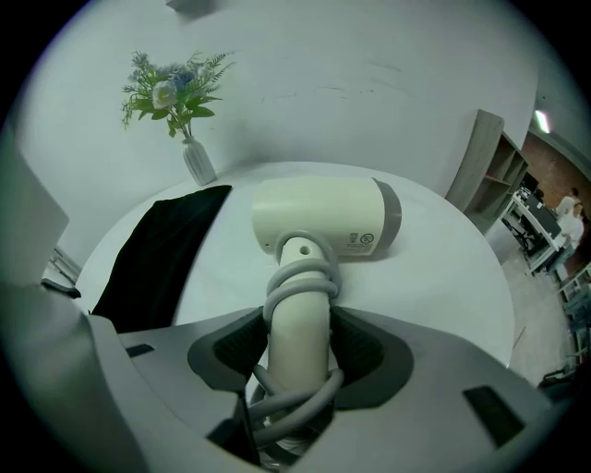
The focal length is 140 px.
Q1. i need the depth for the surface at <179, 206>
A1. Depth: 25.9 cm.

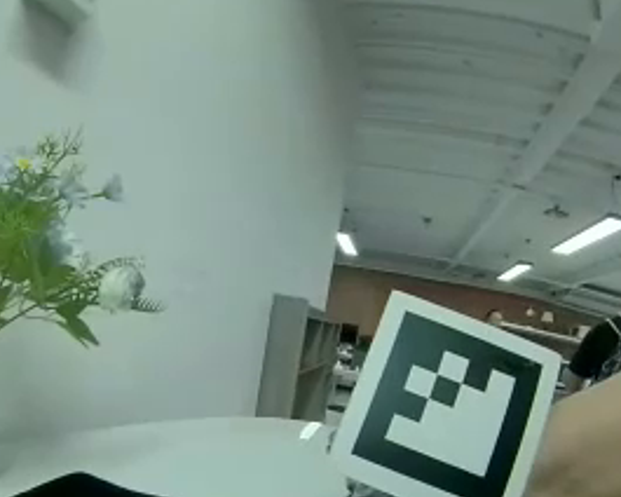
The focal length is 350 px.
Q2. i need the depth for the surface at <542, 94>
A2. Depth: 234.9 cm.

